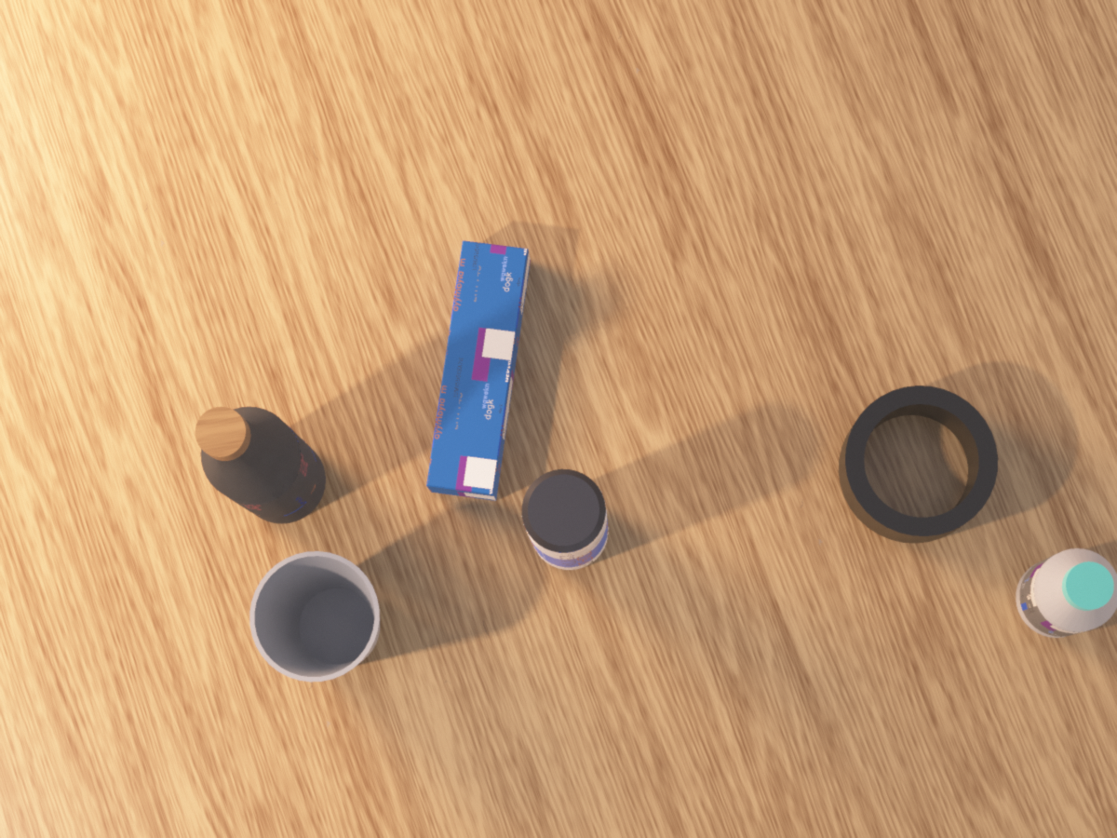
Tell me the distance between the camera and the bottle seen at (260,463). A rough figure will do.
134 centimetres
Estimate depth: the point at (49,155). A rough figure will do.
155 centimetres
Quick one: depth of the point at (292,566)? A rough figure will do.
140 centimetres
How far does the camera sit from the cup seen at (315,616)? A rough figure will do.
149 centimetres
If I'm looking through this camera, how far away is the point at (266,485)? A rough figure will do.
136 centimetres
